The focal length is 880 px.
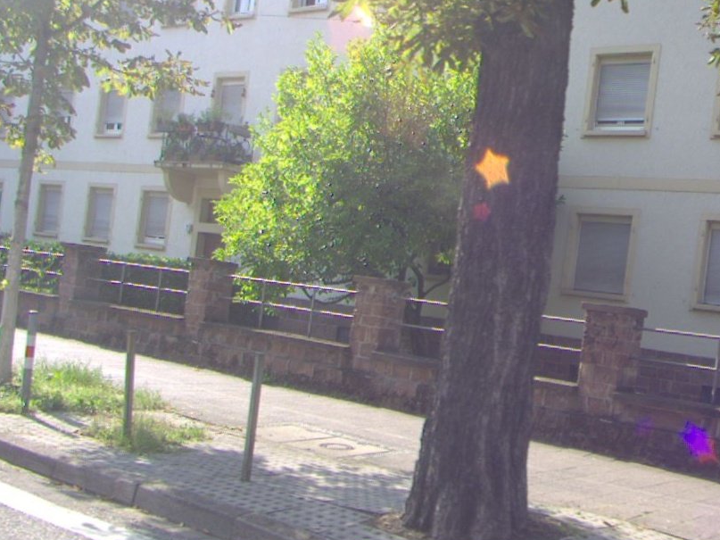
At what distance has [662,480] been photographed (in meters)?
8.09

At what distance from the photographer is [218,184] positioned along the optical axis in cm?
2466

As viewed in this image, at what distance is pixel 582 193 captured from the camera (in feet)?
54.8

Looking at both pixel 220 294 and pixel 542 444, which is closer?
pixel 542 444

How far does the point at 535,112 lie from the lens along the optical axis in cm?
505

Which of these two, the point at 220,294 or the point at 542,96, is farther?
the point at 220,294

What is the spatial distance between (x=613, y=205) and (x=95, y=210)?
1765 centimetres

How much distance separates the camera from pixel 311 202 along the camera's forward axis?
14800 mm

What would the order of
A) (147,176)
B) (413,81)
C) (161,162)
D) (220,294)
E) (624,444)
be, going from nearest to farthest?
(413,81), (624,444), (220,294), (161,162), (147,176)

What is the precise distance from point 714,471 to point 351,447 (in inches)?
142

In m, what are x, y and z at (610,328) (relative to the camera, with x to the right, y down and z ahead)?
(2.75, 0.61, 9.40)

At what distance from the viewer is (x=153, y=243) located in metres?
26.7

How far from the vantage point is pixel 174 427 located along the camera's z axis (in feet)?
28.4

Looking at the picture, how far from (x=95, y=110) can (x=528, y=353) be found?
25897 mm

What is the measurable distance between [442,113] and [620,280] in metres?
4.46

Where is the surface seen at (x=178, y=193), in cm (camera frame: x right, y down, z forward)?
(-457, -190, 2500)

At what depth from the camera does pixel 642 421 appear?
354 inches

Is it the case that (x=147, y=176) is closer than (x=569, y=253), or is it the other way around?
(x=569, y=253)

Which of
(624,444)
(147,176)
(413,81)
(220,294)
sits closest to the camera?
(413,81)

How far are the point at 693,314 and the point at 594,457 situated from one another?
6777 millimetres

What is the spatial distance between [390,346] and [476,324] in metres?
6.90

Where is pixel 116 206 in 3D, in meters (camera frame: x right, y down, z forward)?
(-6.75, -1.70, 27.76)

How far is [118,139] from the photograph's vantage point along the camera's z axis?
27985 millimetres
